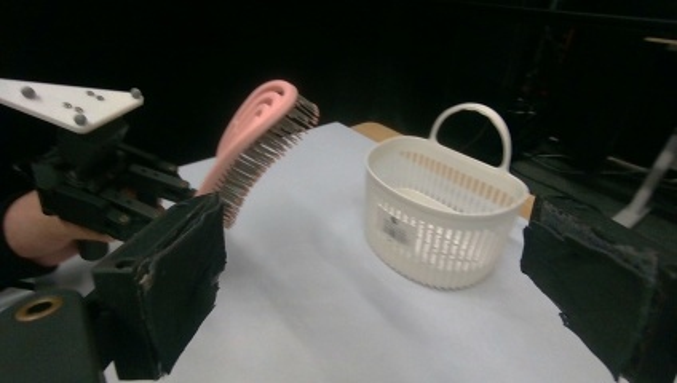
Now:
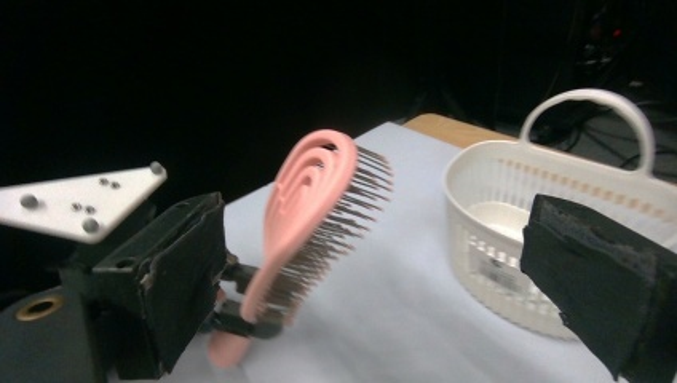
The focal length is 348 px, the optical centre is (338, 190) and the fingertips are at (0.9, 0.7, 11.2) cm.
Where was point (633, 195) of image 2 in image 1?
[497, 186]
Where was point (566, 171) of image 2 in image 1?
[458, 165]
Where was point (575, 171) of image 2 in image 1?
[464, 166]
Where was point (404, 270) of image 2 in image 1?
[328, 233]
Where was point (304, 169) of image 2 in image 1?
[259, 105]
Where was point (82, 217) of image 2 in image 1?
[72, 113]
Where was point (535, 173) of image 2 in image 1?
[438, 166]
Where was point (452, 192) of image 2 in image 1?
[372, 168]
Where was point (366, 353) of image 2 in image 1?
[285, 288]
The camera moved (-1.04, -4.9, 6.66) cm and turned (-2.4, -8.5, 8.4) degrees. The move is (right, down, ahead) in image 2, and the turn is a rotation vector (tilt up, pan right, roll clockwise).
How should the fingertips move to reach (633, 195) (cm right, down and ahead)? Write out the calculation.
Match in image 1: (497, 186)
Lens distortion: small
Corrected for the turn = (497, 186) rotated by (2.4, 8.5, -8.4) degrees = (561, 141)
Parallax in x = 561 - 633 = -72 px
Pixels from centre = 561 - 338 = 223 px
Depth = (focal length * move right - pixels from centre * move ahead) / parallax = (348 * (-1.04) - 223 * 6.66) / (-72) = (-361.92 - 1485.18) / (-72) = -1847.1 / (-72) = 25.7 cm
Right of the camera ≈ 22.0 cm
Down from the camera ≈ 0.3 cm
From the fingertips = (right, down, depth) - fingertips = (22.0, 0.3, 25.7) - (0.9, 0.7, 11.2) = (21.1, -0.4, 14.5) cm
Would the fingertips close on that exact spot? no
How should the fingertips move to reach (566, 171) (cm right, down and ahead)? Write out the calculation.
Match in image 1: (458, 165)
Lens distortion: small
Corrected for the turn = (458, 165) rotated by (2.4, 8.5, -8.4) degrees = (513, 126)
Parallax in x = 513 - 566 = -53 px
Pixels from centre = 513 - 338 = 175 px
Depth = (focal length * move right - pixels from centre * move ahead) / parallax = (348 * (-1.04) - 175 * 6.66) / (-53) = (-361.92 - 1165.5) / (-53) = -1527.42 / (-53) = 28.8 cm
Right of the camera ≈ 19.0 cm
Down from the camera ≈ -1.6 cm
From the fingertips = (right, down, depth) - fingertips = (19.0, -1.6, 28.8) - (0.9, 0.7, 11.2) = (18.1, -2.3, 17.6) cm
Would the fingertips close on that exact spot? no
